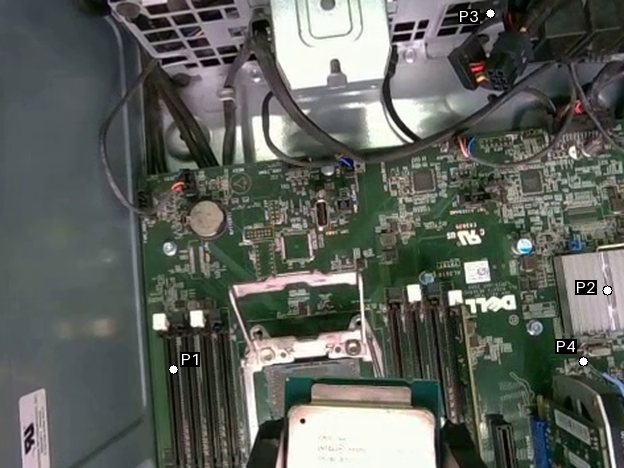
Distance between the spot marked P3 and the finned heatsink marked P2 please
15.8 centimeters

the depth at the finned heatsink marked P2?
27.2 centimeters

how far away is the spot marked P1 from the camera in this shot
28.6 centimeters

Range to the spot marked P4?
28.2 centimeters

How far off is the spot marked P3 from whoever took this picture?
28.2 centimeters

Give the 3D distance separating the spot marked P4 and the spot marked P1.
22.1 centimeters

